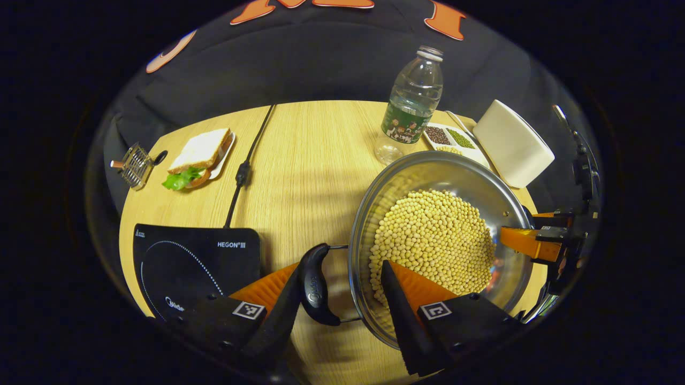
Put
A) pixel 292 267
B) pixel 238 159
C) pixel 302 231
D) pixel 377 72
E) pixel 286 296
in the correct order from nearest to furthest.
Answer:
pixel 286 296
pixel 292 267
pixel 302 231
pixel 238 159
pixel 377 72

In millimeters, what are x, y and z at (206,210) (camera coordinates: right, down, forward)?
(-201, 29, 194)

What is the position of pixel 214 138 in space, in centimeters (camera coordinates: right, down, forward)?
(-22.7, -11.1, 22.9)

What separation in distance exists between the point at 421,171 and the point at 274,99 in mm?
437

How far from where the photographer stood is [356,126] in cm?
31.6

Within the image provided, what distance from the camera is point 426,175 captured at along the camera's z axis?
0.644ft

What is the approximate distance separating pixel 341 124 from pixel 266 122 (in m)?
0.16

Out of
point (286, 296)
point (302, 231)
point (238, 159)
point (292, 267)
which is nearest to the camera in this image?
point (286, 296)

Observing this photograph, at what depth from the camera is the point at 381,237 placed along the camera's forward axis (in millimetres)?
178

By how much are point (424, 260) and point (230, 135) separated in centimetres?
37.7

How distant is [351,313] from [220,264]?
148 millimetres

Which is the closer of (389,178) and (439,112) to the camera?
(389,178)

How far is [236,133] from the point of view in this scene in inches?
11.38

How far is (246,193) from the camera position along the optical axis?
217 mm

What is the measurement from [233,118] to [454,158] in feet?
1.55

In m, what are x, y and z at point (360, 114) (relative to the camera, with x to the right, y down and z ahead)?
(0.041, -0.199, 0.343)

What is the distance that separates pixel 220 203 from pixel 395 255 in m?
0.24

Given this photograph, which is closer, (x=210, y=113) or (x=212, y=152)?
(x=212, y=152)

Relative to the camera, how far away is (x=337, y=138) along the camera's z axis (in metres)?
0.29

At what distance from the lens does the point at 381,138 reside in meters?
0.24

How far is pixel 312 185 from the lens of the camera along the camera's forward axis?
9.16 inches

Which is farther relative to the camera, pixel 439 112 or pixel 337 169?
pixel 439 112

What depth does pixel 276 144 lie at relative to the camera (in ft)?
0.90
